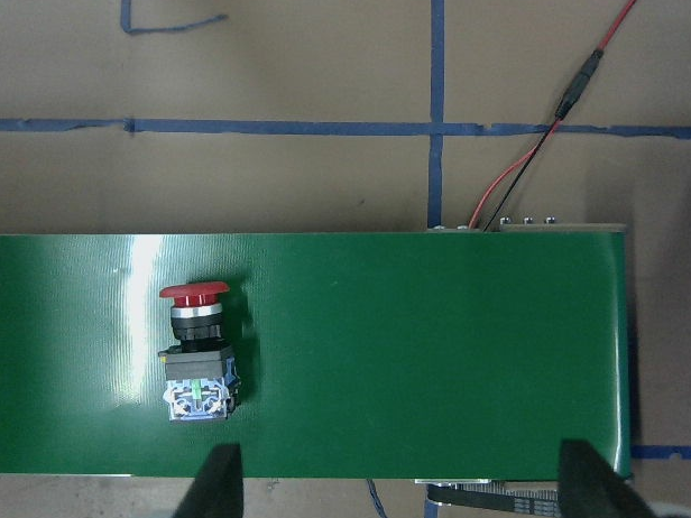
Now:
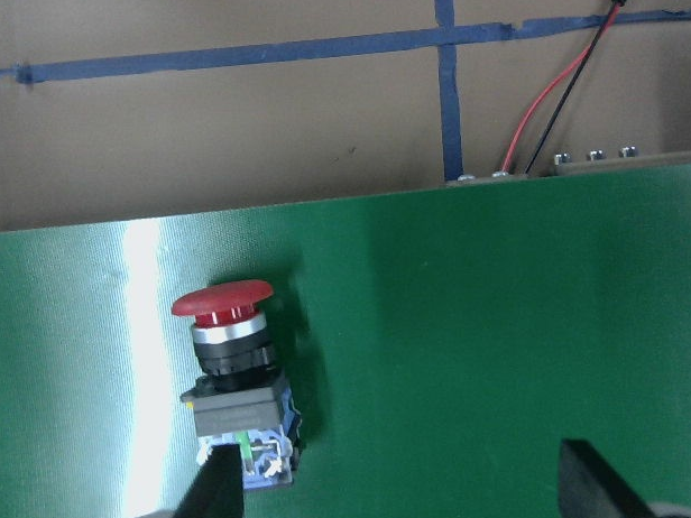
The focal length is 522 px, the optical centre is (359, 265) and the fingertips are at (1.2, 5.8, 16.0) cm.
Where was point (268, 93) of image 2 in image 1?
[305, 156]
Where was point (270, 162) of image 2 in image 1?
[300, 203]
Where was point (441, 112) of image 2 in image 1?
[428, 181]
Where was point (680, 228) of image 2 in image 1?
[581, 275]
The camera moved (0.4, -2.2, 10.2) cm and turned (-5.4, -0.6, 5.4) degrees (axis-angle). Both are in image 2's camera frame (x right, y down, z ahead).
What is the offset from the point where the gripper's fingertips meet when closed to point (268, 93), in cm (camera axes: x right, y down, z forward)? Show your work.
In image 1: (305, 156)
Lens distortion: small
Corrected for the turn = (305, 156) rotated by (5.4, 0.6, -5.4) degrees = (297, 109)
Disparity in x = 297 - 268 = 29 px
Pixels from centre = 297 - 359 = -62 px
Depth = (focal length · move right - pixels from centre · move ahead) / disparity = (522 · 0.4 - (-62) · 10.2) / 29 = (208.8 - (-632.4)) / 29 = 841.2 / 29 = 29.0 cm
Right of the camera = (x - centre x) · depth / focal length = (268 - 359) · 29.0 / 522 = -5.1 cm
Down from the camera = (y - centre y) · depth / focal length = (93 - 265) · 29.0 / 522 = -9.6 cm
Offset = (right, down, depth) - fingertips = (-5.1, -9.6, 29.0) - (1.2, 5.8, 16.0) = (-6.3, -15.4, 13.0) cm
Is that point where the fingertips would close? no
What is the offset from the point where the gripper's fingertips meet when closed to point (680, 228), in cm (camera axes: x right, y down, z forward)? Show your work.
In image 1: (581, 275)
Lens distortion: small
Corrected for the turn = (581, 275) rotated by (5.4, 0.6, -5.4) degrees = (586, 204)
Disparity in x = 586 - 680 = -94 px
Pixels from centre = 586 - 359 = 227 px
Depth = (focal length · move right - pixels from centre · move ahead) / disparity = (522 · 0.4 - 227 · 10.2) / (-94) = (208.8 - 2315.4) / (-94) = -2106.6 / (-94) = 22.4 cm
Right of the camera = (x - centre x) · depth / focal length = (680 - 359) · 22.4 / 522 = 13.8 cm
Down from the camera = (y - centre y) · depth / focal length = (228 - 265) · 22.4 / 522 = -1.6 cm
Offset = (right, down, depth) - fingertips = (13.8, -1.6, 22.4) - (1.2, 5.8, 16.0) = (12.6, -7.4, 6.4) cm
Is that point where the fingertips would close? no
